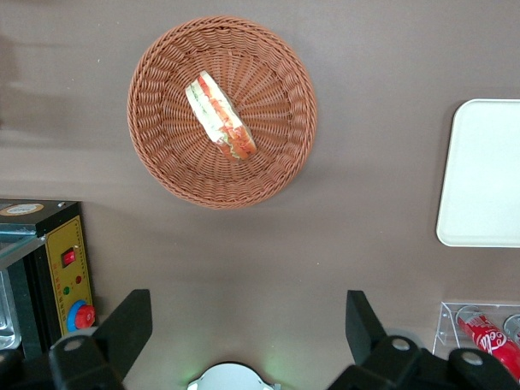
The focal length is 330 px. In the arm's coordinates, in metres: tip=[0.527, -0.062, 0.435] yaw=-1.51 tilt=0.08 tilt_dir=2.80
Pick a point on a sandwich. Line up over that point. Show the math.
Sandwich: pixel (220, 116)
Going straight down, the gripper lands at: (275, 160)
Gap right in the picture ≈ -0.073 m
Gap up in the picture ≈ 0.077 m
Picture right, in the arm's axes = (cos(yaw), sin(yaw)) = (cos(-1.51), sin(-1.51)) = (0.061, -0.998)
Picture up, in the arm's axes = (-sin(yaw), cos(yaw)) = (0.998, 0.061)
Move = gap right × picture right + gap up × picture up = -0.073 × (0.061, -0.998) + 0.077 × (0.998, 0.061) = (0.072, 0.078) m
New position = tip + move = (0.527, -0.062) + (0.072, 0.078) = (0.599, 0.016) m
Distance to move = √(0.072² + 0.078²) = 0.106 m
Already lined up (within 0.02 m)? 0.106 ≥ 0.02, so no
